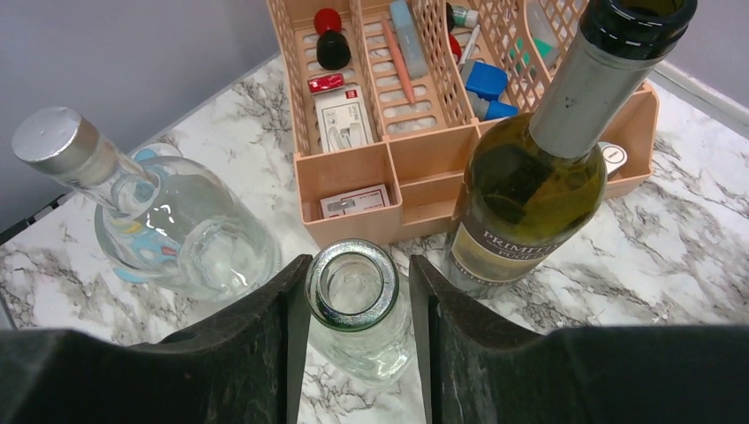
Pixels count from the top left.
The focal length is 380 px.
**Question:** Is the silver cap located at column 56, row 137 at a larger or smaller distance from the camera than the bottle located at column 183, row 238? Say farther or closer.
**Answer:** closer

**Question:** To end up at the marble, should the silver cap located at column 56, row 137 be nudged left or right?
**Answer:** right

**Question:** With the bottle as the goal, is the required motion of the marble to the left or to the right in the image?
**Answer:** left

